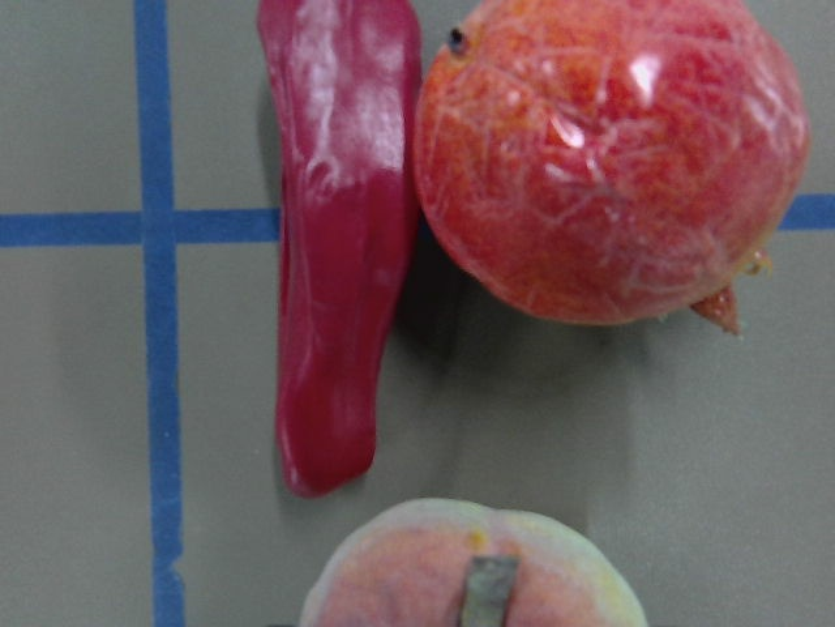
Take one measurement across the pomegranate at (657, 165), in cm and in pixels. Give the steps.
True span ~ 7.3 cm
Edge pixels: (415, 165), (804, 165)
Span in the image = 804 - 415 = 389 px
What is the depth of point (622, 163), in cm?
9.8
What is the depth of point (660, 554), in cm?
17.6
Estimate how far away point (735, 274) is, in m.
0.116
